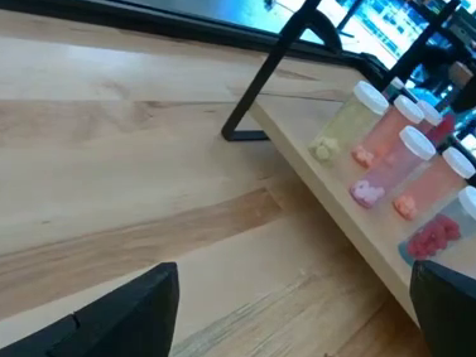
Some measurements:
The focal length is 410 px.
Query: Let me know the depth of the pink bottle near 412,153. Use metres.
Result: 0.27 metres
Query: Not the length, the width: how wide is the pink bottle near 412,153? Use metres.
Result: 0.02 metres
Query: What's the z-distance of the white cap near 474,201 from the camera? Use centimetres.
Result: 26 centimetres
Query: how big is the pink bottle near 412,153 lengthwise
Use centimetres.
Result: 6 centimetres
